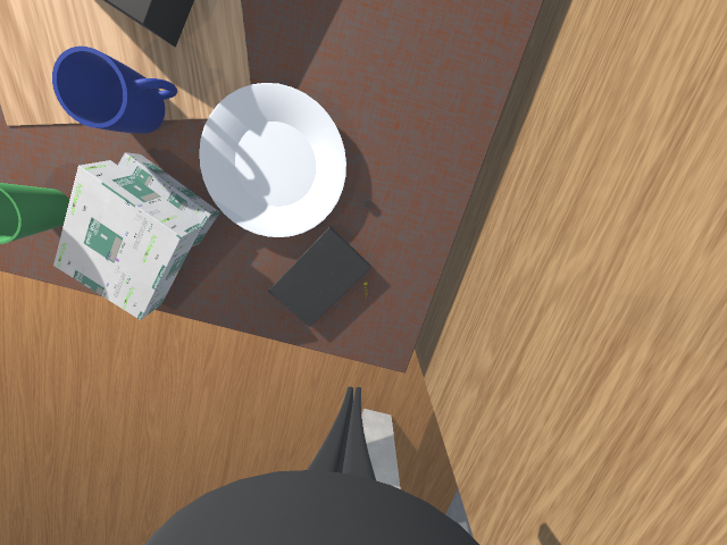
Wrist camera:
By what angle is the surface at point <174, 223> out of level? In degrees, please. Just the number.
75
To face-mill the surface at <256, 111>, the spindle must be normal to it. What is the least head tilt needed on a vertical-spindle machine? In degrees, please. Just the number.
20
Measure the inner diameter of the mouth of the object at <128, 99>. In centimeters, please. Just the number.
7.2
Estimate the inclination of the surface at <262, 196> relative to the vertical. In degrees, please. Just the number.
89
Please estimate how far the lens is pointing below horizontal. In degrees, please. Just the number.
74
